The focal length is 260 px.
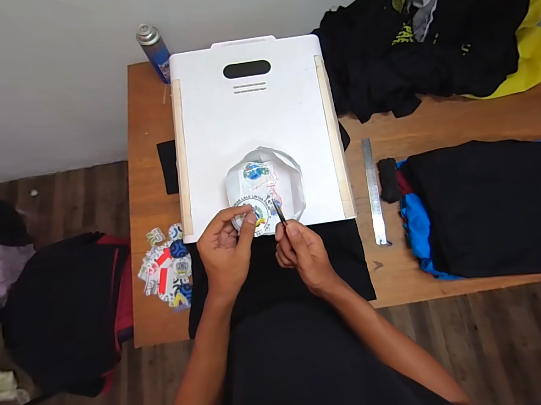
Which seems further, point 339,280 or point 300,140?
point 300,140

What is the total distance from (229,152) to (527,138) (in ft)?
2.997

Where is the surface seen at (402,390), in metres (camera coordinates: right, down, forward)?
(0.157, 0.223, 0.304)

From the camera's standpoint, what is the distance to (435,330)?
4.577ft

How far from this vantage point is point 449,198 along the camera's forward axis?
2.291ft

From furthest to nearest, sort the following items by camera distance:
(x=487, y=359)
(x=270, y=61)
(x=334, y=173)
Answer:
(x=487, y=359)
(x=270, y=61)
(x=334, y=173)

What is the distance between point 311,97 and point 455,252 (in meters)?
0.536

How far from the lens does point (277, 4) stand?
0.824 m

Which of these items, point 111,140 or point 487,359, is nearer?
point 487,359

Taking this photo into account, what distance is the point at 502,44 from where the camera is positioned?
74.4cm

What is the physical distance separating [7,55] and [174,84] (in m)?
1.384

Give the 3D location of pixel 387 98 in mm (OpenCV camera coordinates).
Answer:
(344, -306, 753)

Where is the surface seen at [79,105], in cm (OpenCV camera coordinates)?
(-120.2, -61.0, 161.3)

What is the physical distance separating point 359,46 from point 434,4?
0.710 ft

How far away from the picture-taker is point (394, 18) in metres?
0.763

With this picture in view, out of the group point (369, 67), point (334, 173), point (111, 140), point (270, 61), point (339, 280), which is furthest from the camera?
point (111, 140)

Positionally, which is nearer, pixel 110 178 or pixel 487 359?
pixel 487 359

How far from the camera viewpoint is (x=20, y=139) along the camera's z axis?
5.077 ft

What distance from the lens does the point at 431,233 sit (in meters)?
0.671

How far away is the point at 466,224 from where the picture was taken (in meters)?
0.696

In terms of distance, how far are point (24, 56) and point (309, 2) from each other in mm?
1562

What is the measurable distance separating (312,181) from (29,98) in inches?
70.47

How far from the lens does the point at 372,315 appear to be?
0.391m
